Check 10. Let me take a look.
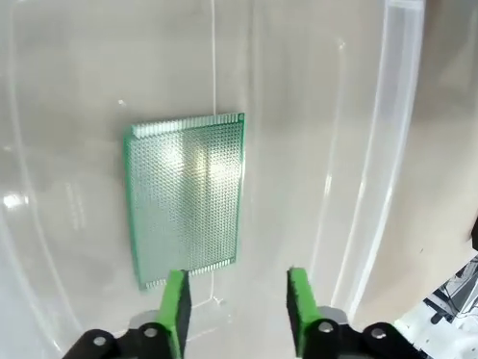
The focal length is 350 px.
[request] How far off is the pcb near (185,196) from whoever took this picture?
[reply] about 22.2 cm
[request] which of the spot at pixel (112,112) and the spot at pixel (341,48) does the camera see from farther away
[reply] the spot at pixel (341,48)
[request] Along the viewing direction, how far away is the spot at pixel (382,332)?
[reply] about 10.0 cm
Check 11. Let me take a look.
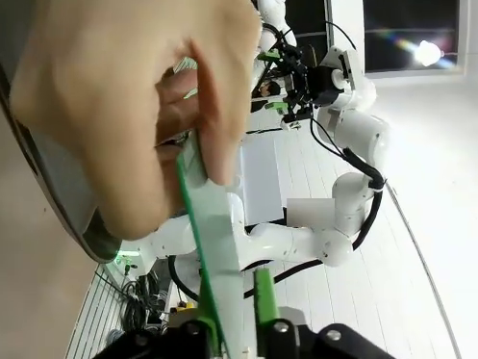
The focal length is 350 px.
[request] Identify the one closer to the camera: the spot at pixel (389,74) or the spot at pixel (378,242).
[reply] the spot at pixel (378,242)
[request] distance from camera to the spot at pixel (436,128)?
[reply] about 408.1 cm
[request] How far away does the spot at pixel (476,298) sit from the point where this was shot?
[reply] about 224.9 cm
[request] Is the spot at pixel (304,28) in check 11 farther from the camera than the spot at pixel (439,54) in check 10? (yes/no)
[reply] yes
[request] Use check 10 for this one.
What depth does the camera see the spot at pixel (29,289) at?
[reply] about 18.7 cm
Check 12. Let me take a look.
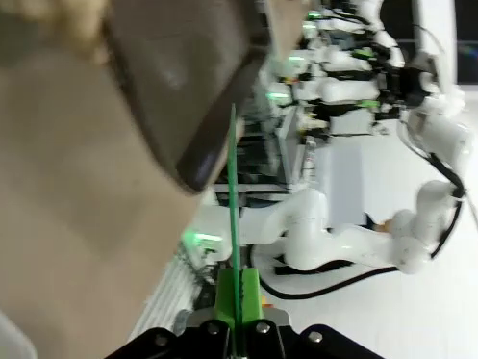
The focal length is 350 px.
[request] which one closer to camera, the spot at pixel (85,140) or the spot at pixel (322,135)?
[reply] the spot at pixel (85,140)
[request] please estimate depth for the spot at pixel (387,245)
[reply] about 95.7 cm
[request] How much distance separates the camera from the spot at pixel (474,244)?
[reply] about 269.7 cm
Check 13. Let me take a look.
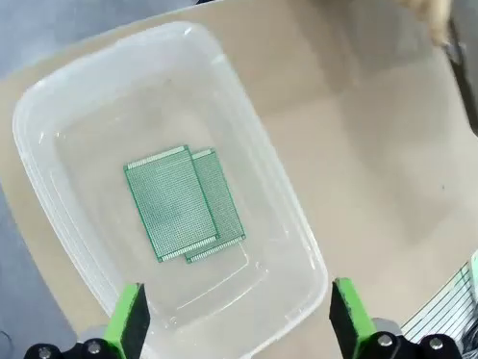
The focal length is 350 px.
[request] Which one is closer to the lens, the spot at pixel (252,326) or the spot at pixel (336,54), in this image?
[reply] the spot at pixel (252,326)
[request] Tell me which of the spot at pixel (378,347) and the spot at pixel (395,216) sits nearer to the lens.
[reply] the spot at pixel (378,347)
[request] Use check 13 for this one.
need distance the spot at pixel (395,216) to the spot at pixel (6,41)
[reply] about 137.8 cm
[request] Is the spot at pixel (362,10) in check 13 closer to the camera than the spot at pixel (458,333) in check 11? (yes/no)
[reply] yes
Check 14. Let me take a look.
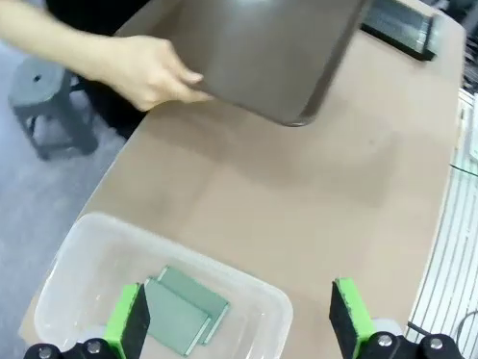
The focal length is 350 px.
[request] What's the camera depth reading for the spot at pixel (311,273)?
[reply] about 54.5 cm
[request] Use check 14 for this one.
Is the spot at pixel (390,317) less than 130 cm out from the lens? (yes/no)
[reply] yes
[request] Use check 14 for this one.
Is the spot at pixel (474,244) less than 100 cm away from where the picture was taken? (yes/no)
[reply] yes
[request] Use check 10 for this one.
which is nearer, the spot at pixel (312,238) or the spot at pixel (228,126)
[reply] the spot at pixel (228,126)
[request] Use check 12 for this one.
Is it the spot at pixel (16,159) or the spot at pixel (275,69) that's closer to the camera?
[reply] the spot at pixel (16,159)
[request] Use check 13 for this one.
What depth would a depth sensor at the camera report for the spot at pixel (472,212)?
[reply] about 61.0 cm
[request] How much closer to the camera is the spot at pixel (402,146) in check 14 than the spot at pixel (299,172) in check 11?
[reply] 332.8 cm
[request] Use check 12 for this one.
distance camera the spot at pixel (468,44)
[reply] about 455.0 cm
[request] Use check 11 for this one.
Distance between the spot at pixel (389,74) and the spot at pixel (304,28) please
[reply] about 172.5 cm
